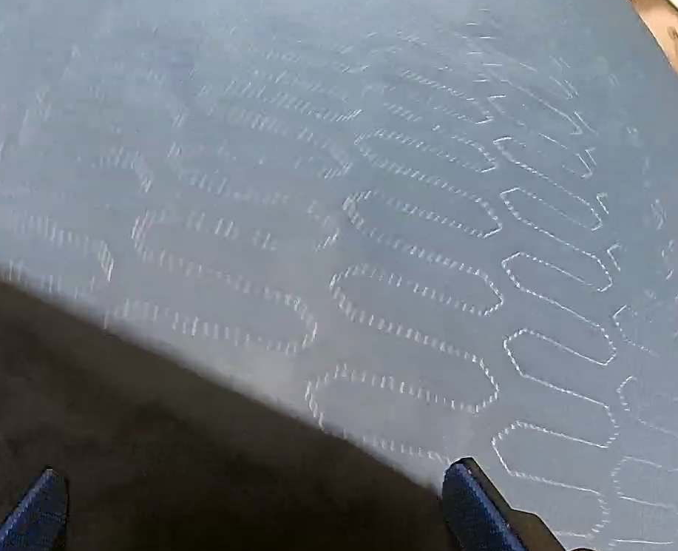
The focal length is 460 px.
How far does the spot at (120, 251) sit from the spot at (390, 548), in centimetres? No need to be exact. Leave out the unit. 10
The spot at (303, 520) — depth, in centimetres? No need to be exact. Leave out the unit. 9
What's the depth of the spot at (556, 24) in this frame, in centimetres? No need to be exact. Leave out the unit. 25
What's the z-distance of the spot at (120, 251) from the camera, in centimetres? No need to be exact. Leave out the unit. 11
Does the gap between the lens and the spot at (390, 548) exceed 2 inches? yes
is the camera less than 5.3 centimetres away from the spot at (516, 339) no
